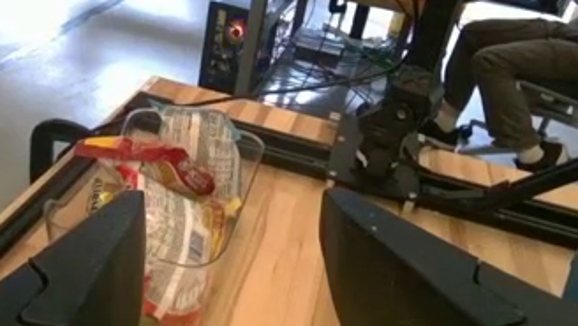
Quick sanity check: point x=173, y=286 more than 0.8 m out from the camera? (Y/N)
N
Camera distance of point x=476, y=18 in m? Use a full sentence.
From where the picture was taken, point x=476, y=18 is about 2.27 m away.
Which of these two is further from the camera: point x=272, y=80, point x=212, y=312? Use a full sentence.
Measured from the camera, the farther of point x=272, y=80 and point x=212, y=312 is point x=272, y=80.
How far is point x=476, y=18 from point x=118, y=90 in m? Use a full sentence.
Point x=118, y=90 lies at a distance from point x=476, y=18 of about 1.64 m.
